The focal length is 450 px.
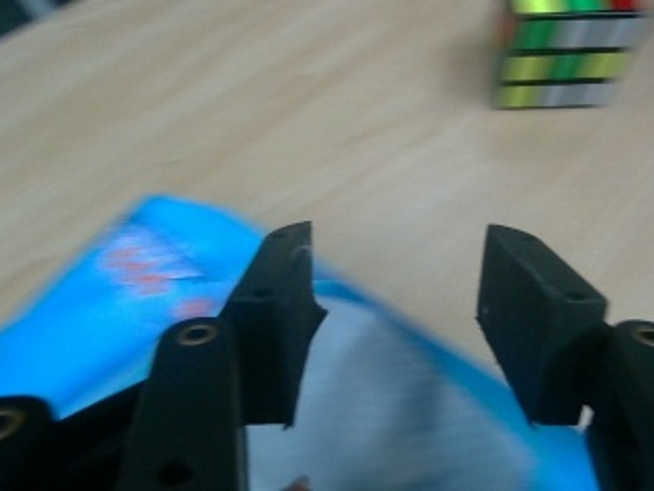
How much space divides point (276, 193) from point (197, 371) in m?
0.176

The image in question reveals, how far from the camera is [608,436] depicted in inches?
2.60

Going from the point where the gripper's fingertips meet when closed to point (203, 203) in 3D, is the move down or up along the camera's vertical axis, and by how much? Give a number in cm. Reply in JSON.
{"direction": "up", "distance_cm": 3.0}

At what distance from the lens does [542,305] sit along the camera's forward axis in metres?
0.074

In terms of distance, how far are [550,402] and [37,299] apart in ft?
0.730

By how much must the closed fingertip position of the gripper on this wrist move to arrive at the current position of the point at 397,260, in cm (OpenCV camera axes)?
(1.6, 0.0, 9.3)

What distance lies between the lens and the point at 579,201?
0.207 meters

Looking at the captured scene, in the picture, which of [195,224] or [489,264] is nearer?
[489,264]

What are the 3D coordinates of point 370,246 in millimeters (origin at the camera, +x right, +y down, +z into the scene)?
(21, 0, 212)

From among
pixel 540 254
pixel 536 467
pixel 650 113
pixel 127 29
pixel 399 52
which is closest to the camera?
pixel 540 254

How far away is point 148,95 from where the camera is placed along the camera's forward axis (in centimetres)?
28.5

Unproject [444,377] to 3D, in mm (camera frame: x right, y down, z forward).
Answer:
(48, 54, 178)

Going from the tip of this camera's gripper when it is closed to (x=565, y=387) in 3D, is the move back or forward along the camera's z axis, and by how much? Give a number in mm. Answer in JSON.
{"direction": "back", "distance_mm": 38}

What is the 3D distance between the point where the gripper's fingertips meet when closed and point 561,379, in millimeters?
47

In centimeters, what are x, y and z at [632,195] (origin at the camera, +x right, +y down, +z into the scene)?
(14.8, -2.4, 20.4)

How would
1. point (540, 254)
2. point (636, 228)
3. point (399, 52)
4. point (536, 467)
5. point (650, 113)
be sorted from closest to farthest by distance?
point (540, 254), point (536, 467), point (636, 228), point (650, 113), point (399, 52)

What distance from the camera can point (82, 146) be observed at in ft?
0.887

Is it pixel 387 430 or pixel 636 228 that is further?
pixel 636 228

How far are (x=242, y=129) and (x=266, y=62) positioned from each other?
0.057 meters

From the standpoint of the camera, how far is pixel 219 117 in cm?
26.7

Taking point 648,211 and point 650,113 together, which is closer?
point 648,211

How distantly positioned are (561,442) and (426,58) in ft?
0.720

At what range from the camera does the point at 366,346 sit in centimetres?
18.9

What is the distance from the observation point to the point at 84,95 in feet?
0.959

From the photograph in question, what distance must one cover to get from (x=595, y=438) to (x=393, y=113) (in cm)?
21.0

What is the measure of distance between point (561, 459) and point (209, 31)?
0.317 meters

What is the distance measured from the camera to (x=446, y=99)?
25.0cm
